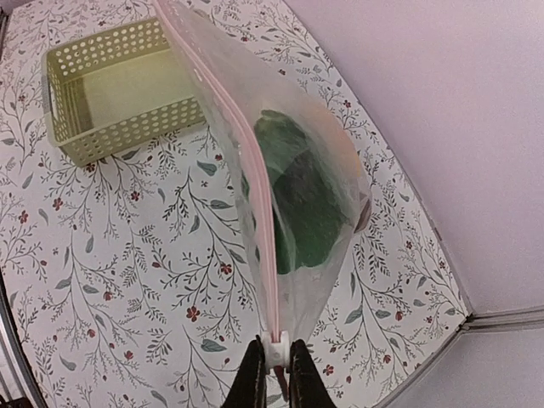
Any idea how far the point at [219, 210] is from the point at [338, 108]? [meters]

0.313 metres

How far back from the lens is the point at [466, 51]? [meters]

About 0.338 metres from the camera.

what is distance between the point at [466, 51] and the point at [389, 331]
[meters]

Looks like 0.459 metres.

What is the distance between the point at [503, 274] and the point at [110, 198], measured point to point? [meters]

0.669 metres

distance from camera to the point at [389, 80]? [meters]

It's about 0.493 metres away.

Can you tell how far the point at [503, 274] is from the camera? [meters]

The camera is 0.405 metres from the point at [503, 274].

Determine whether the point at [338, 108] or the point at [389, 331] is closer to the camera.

the point at [389, 331]

